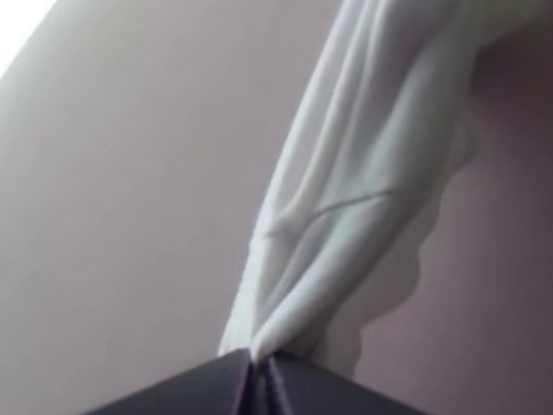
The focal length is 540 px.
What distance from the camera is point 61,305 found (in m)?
0.365

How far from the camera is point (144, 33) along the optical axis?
478 mm

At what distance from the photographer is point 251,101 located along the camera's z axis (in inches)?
15.81

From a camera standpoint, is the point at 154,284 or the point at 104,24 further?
the point at 104,24

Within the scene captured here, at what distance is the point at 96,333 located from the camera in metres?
0.346

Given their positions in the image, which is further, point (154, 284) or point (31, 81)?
point (31, 81)

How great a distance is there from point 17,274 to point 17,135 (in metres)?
0.151

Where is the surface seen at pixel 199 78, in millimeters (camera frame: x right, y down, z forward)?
(-63, -107, 429)

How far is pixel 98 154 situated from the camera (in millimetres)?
422

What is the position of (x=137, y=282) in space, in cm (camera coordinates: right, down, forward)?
(-9.6, 5.1, 35.7)

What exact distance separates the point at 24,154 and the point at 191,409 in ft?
1.476

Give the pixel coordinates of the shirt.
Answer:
(388, 107)

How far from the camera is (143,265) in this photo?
362 millimetres

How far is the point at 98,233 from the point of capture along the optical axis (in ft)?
1.264

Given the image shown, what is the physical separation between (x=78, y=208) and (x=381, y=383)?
26.4 cm

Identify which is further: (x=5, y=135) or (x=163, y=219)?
(x=5, y=135)

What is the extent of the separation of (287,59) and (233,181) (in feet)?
0.373

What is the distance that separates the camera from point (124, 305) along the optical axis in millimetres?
351
